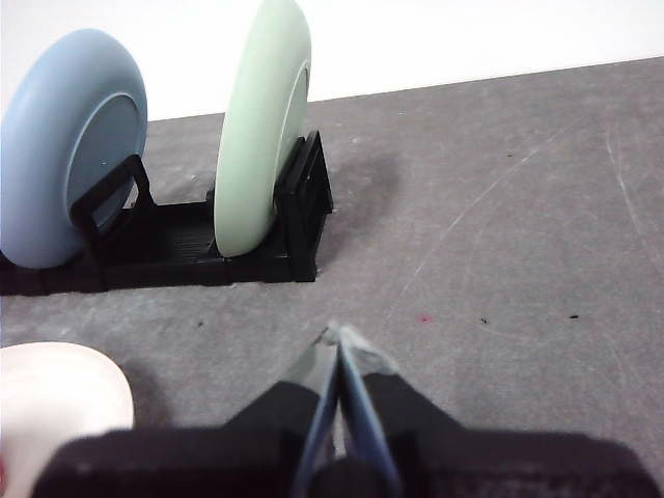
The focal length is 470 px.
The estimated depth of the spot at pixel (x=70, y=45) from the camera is 31.7 cm.
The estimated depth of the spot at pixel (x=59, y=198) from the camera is 33.7 cm.
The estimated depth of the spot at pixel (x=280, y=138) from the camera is 30.3 cm.
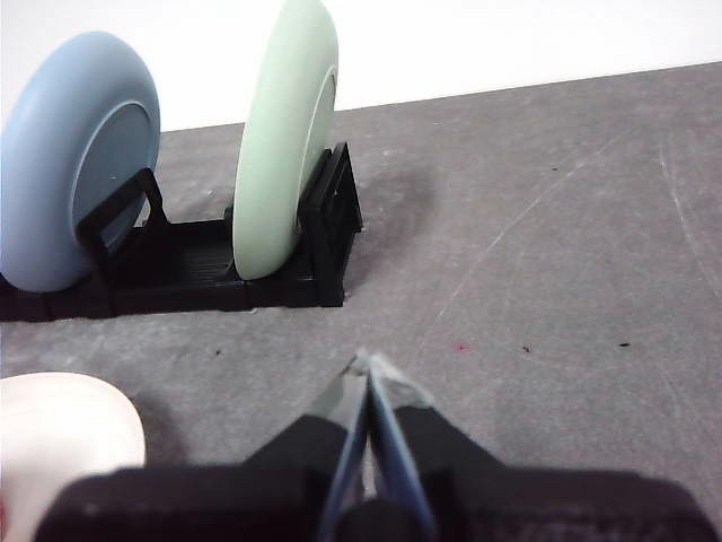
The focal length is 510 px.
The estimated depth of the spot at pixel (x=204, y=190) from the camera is 59.0 cm.
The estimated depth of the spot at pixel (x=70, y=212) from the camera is 34.1 cm.
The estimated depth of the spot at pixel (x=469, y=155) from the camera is 54.9 cm.
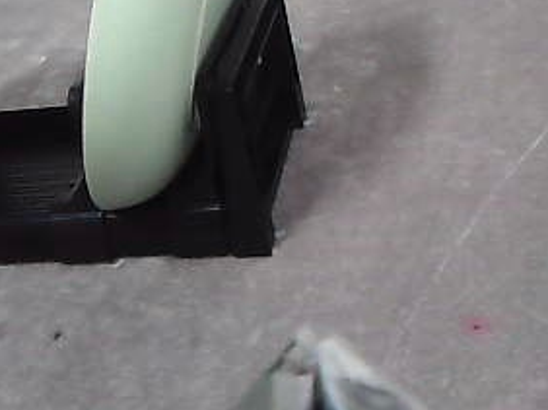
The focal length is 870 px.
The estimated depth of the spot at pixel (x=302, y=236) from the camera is 37.0 cm.
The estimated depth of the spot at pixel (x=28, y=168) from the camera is 45.4 cm.
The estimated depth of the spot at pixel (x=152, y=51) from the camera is 28.9 cm.
